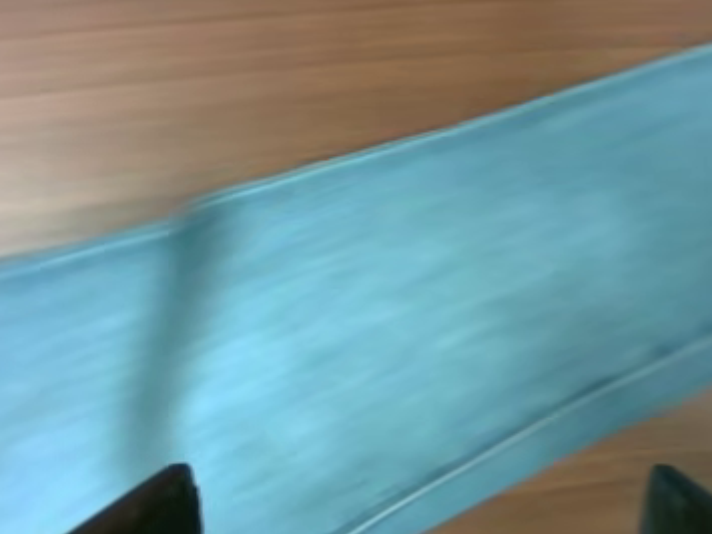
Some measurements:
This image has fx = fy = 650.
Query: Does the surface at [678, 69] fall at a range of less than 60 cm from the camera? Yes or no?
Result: yes
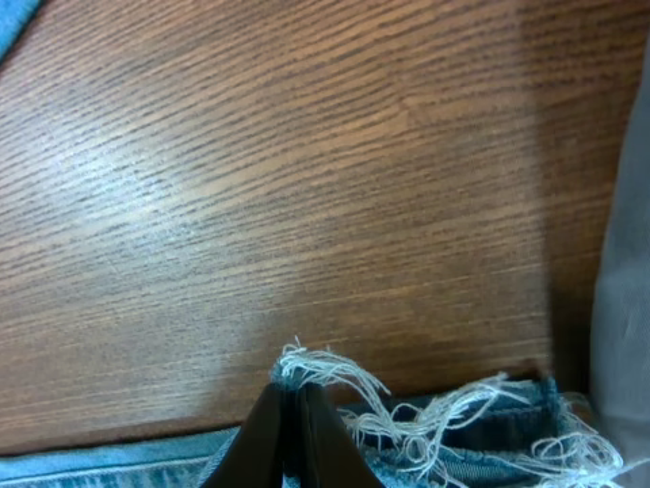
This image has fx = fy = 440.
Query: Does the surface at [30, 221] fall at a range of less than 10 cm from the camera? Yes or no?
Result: no
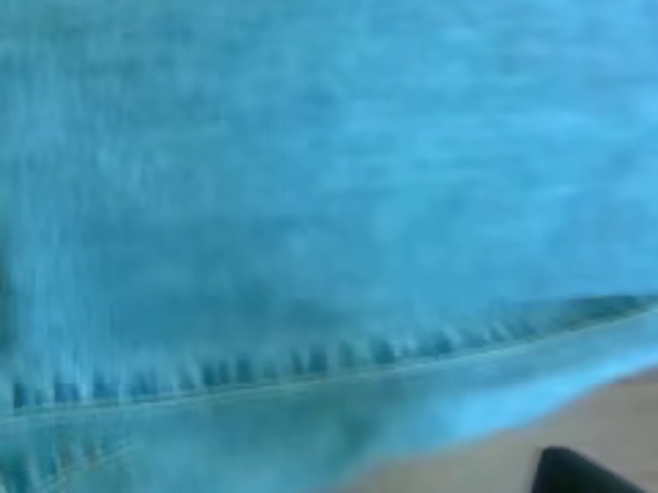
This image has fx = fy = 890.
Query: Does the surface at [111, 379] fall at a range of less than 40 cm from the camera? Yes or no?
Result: yes
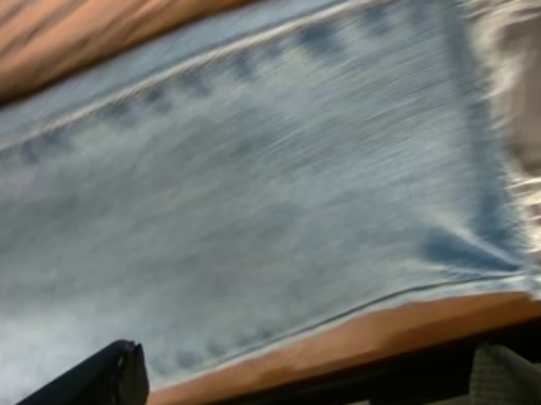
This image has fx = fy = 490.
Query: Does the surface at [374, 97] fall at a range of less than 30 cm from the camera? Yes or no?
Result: yes
